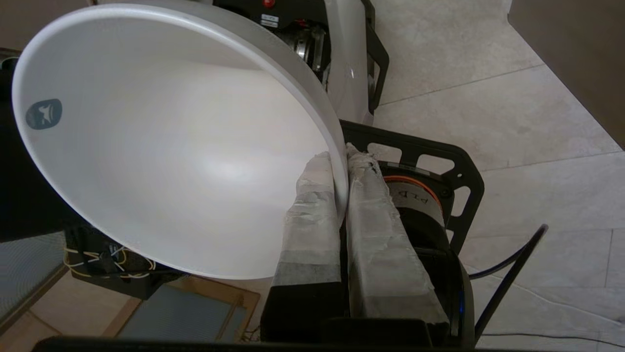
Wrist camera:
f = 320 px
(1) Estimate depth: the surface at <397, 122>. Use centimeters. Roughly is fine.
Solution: Around 107cm.
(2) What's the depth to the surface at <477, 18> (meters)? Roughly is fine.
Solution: Around 0.83m.
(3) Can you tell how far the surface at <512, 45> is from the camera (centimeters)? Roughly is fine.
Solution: Around 85cm.
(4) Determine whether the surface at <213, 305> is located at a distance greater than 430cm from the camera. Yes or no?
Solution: No.
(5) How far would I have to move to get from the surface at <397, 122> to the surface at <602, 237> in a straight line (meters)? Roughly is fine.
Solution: Around 0.89m.
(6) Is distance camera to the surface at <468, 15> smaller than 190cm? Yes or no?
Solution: Yes.
